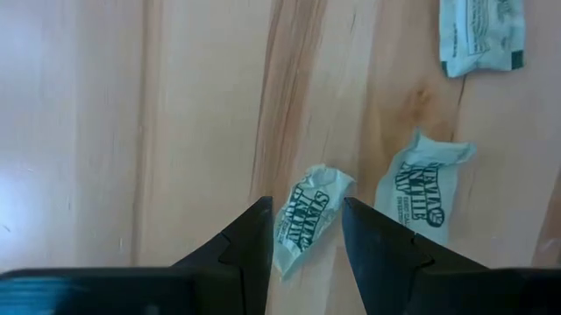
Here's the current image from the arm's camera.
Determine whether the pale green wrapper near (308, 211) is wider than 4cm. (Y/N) N.
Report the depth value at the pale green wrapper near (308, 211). About 125mm.
